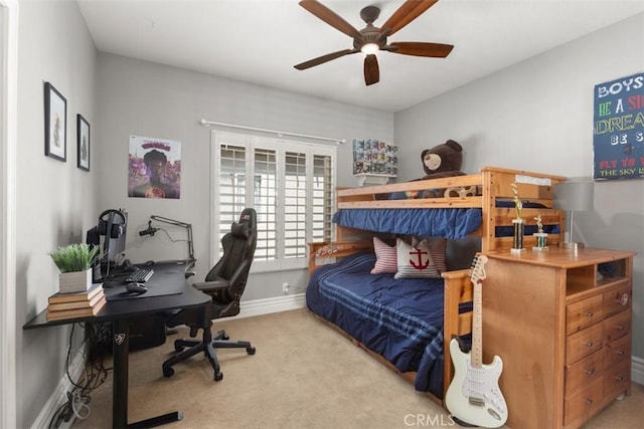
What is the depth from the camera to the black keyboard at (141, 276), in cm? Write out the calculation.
Opposite edges: (125, 281), (154, 270)
Actual span parallel to the image plane ≈ 22.0 cm
Apparent span = √((154 - 125)² + (281 - 270)²) = 31 px
Focal length ≈ 300 px
Depth = focal length · actual span / apparent span = 300 · 22.0 / 31 = 212.9 cm
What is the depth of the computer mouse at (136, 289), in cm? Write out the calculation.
Opposite edges: (125, 288), (147, 289)
Actual span parallel to the image plane ≈ 12.7 cm
Apparent span = √((147 - 125)² + (289 - 288)²) = 22 px
Depth = focal length · actual span / apparent span = 300 · 12.7 / 22 = 173.2 cm
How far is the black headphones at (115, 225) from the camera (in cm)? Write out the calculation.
Opposite edges: (111, 209), (111, 238)
Actual span parallel to the image plane ≈ 19.7 cm
Apparent span = 238 - 209 = 29 px
Depth = focal length · actual span / apparent span = 300 · 19.7 / 29 = 203.8 cm
